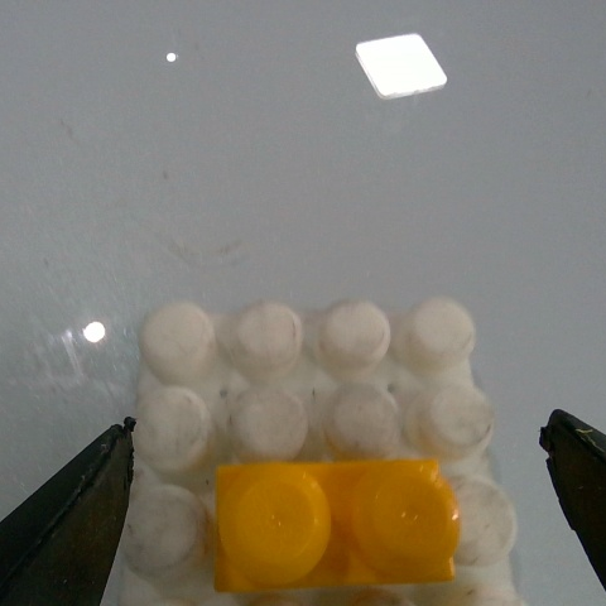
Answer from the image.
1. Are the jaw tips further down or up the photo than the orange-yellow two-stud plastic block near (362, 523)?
Up.
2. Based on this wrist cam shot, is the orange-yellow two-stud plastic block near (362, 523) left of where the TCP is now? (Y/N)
N.
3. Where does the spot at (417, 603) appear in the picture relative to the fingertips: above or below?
Below.
